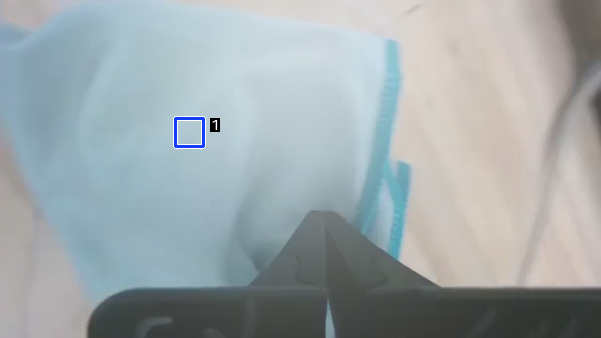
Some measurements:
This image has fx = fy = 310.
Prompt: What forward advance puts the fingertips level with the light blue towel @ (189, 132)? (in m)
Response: 0.029

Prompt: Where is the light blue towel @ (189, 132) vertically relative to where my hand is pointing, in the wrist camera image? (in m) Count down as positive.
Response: -0.026

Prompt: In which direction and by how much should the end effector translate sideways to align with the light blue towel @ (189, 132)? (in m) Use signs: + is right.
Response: -0.056

